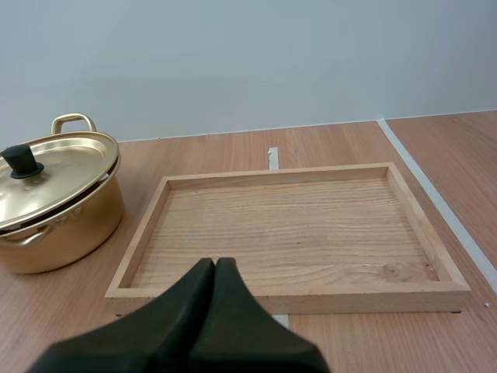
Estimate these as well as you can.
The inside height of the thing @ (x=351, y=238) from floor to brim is 1.5 cm.
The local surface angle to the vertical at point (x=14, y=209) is 85 deg.
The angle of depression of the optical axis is 37 deg.
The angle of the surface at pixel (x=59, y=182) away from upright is 81 deg.
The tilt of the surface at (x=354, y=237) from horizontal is 0 deg.
